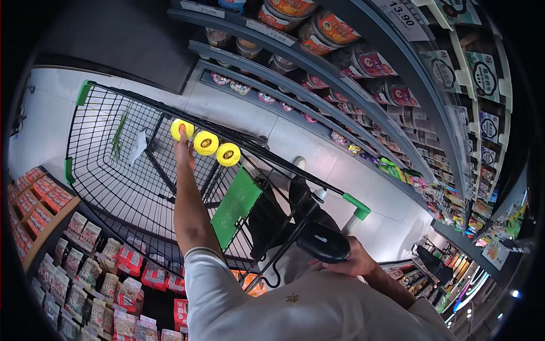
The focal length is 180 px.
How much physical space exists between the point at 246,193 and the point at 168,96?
86.9 centimetres

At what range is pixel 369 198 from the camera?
1.689m

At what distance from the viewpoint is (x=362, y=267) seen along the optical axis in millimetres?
283

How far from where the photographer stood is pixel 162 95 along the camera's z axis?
0.844 m

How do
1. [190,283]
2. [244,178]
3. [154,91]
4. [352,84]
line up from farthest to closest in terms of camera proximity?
1. [154,91]
2. [244,178]
3. [352,84]
4. [190,283]

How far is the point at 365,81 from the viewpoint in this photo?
12.88 inches

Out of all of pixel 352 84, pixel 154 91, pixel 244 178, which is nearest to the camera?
pixel 352 84

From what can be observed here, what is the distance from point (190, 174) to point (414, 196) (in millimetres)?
2721

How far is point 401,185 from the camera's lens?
1.712m

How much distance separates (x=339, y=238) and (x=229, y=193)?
435mm

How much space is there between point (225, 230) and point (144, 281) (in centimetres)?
95.9

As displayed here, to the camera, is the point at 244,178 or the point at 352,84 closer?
the point at 352,84

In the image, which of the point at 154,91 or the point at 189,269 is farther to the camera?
the point at 154,91

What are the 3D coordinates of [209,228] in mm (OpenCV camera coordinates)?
(-142, 111, 349)

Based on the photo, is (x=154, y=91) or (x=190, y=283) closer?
(x=190, y=283)

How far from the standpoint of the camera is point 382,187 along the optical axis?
1.659 m

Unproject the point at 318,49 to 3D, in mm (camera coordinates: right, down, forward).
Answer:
(84, -242, 257)

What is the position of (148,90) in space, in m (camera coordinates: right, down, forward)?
(-0.826, -0.567, 0.814)

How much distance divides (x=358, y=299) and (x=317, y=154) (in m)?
1.240

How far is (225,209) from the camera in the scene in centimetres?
60.1

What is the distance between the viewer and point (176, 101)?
898mm

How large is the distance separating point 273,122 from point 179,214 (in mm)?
941

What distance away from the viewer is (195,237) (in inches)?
12.07
